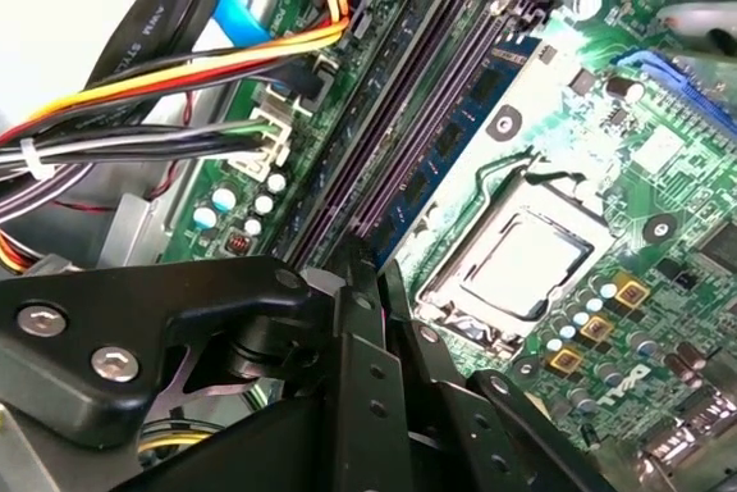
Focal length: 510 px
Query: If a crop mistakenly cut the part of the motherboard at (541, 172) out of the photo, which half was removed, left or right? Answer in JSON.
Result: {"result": "right"}
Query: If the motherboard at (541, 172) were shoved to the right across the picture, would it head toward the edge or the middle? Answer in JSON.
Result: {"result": "the edge"}
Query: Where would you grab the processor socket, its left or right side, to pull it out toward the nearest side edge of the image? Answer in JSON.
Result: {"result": "right"}
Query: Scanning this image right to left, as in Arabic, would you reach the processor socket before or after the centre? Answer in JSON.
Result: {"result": "before"}
